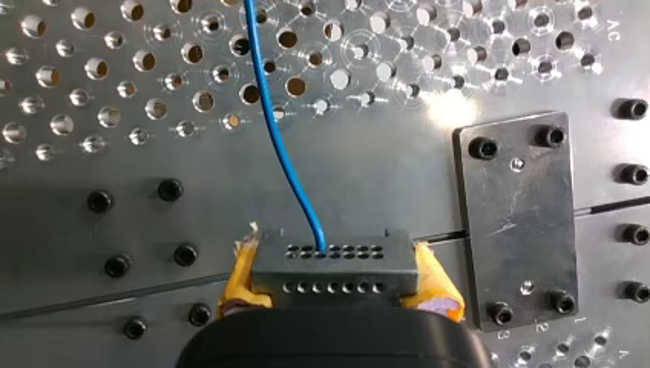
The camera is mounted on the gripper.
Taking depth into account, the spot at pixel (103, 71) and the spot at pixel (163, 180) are 51 mm apart.
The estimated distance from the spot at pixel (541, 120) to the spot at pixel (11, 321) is 257 mm.
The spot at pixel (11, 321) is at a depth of 211 mm.
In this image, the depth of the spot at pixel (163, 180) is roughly 204 mm.
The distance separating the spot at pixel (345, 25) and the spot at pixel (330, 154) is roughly 55 mm.
